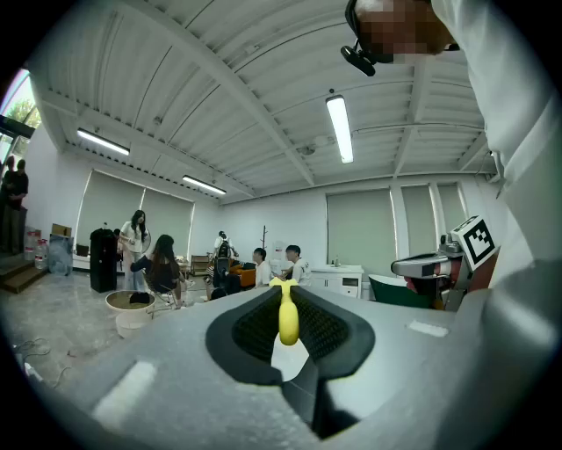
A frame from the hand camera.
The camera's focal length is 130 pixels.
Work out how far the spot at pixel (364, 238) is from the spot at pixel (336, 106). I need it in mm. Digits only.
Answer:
2662
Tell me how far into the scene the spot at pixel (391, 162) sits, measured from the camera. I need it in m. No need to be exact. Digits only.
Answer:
2.23
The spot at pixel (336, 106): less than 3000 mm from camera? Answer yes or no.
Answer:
Yes.
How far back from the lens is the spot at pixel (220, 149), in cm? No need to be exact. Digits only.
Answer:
223
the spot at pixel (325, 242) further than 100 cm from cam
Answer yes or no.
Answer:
Yes.
